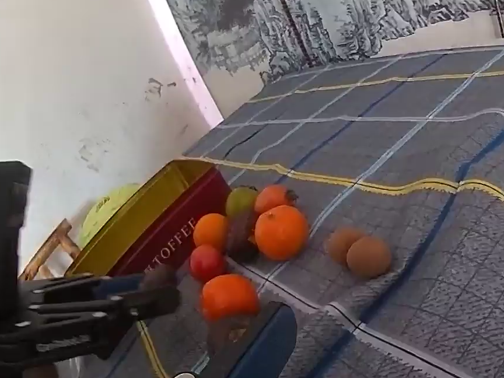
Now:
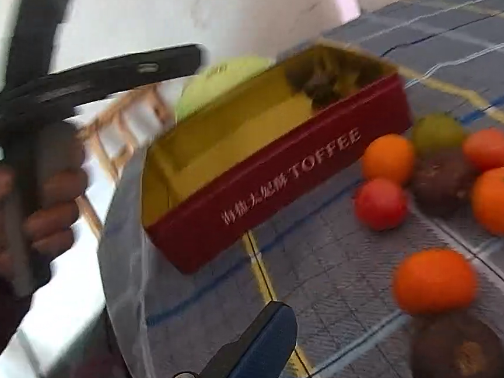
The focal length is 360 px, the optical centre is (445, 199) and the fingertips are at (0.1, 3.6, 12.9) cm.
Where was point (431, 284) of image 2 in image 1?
[219, 298]
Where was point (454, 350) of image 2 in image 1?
[229, 333]
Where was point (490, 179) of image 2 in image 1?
[260, 219]
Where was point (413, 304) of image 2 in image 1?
[208, 314]
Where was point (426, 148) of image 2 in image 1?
[233, 215]
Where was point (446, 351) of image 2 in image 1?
[225, 335]
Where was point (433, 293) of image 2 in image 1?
[220, 304]
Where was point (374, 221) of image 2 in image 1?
[203, 277]
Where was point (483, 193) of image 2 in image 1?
[258, 231]
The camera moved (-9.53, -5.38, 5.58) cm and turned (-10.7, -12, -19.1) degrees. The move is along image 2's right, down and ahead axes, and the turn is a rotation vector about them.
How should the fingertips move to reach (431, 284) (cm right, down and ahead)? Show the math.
Match in image 1: (219, 298)
Lens distortion: too large to triangulate
Depth by eye ≈ 14.9 cm
Right of the camera = (x - centre x) · depth / focal length = (431 - 445) · 14.9 / 360 = -0.6 cm
Down from the camera = (y - centre y) · depth / focal length = (284 - 199) · 14.9 / 360 = 3.5 cm
From the fingertips = (right, down, depth) - fingertips = (-0.6, 3.5, 14.9) - (0.1, 3.6, 12.9) = (-0.7, -0.1, 2.0) cm
Between the fingers? no
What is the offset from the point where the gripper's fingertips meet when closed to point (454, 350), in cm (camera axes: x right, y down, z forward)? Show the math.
Match in image 1: (229, 333)
Lens distortion: significant, but it mostly cancels in the depth
Without the rotation = (229, 333) rotated by (10.7, 12, 19.1) degrees = (309, 197)
Disparity in y = 197 - 350 = -153 px
Pixels from centre = 197 - 199 = -2 px
Depth = (focal length · move down - pixels from centre · move ahead) / disparity = (360 · (-5.38) - (-2) · 5.58) / (-153) = (-1936.8 - (-11.16)) / (-153) = -1925.64 / (-153) = 12.6 cm
Right of the camera ≈ 0.3 cm
Down from the camera ≈ 5.7 cm
From the fingertips = (right, down, depth) - fingertips = (0.3, 5.7, 12.6) - (0.1, 3.6, 12.9) = (0.2, 2.1, -0.3) cm
Between the fingers? no
